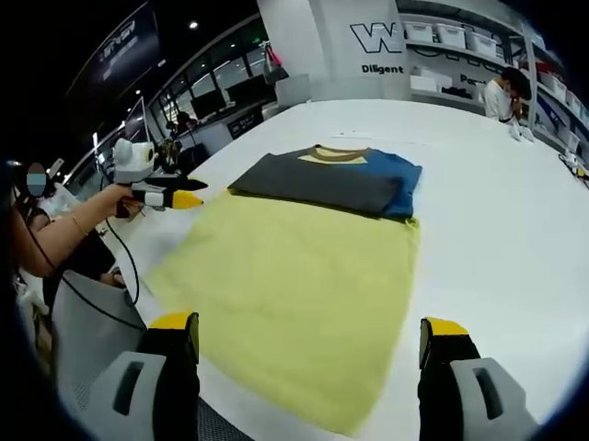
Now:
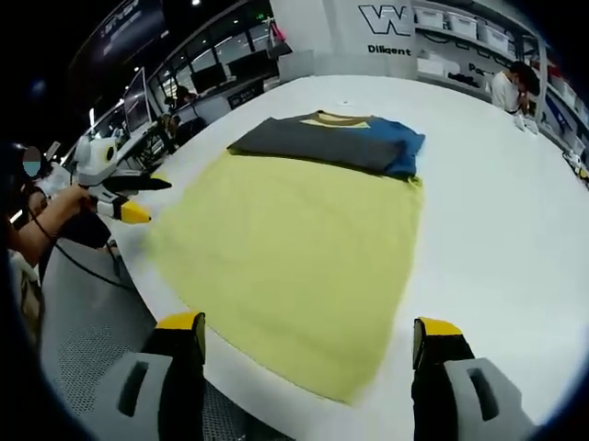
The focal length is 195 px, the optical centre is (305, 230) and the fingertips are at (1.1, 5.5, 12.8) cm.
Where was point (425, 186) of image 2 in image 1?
[421, 227]
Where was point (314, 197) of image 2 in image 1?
[313, 244]
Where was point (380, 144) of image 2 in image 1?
[377, 183]
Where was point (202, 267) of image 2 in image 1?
[208, 312]
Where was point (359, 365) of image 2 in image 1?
[359, 399]
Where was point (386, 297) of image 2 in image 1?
[383, 337]
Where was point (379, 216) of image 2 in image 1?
[376, 262]
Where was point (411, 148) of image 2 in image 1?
[408, 184]
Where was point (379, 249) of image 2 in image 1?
[376, 296]
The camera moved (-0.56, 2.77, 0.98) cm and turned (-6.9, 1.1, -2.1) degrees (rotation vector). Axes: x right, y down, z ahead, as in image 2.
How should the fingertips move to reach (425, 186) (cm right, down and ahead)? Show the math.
Match in image 1: (421, 227)
Lens distortion: too large to triangulate
Depth by eye ~ 20.1 cm
Right of the camera ~ 14.7 cm
Down from the camera ~ -5.3 cm
Offset = (right, down, depth) - fingertips = (14.7, -5.3, 20.1) - (1.1, 5.5, 12.8) = (13.6, -10.8, 7.3) cm
If I closed now, would that point be between the fingertips? no
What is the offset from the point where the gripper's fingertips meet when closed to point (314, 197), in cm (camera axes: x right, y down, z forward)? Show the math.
Match in image 1: (313, 244)
Lens distortion: small
Without the rotation = (313, 244) rotated by (6.9, -1.1, 2.1) degrees = (309, 221)
Parallax in y = 221 - 197 = 24 px
Pixels from centre = 221 - 230 = -9 px
Depth = (focal length * move down - pixels from centre * move ahead) / parallax = (195 * 2.77 - (-9) * 0.98) / 24 = (540.15 - (-8.82)) / 24 = 548.97 / 24 = 22.9 cm
Right of the camera = (x - centre x) * depth / focal length = (314 - 305) * 22.9 / 195 = 1.1 cm
Down from the camera = (y - centre y) * depth / focal length = (197 - 230) * 22.9 / 195 = -3.9 cm
Offset = (right, down, depth) - fingertips = (1.1, -3.9, 22.9) - (1.1, 5.5, 12.8) = (0.0, -9.4, 10.1) cm
If I closed now, would that point be between the fingertips? no
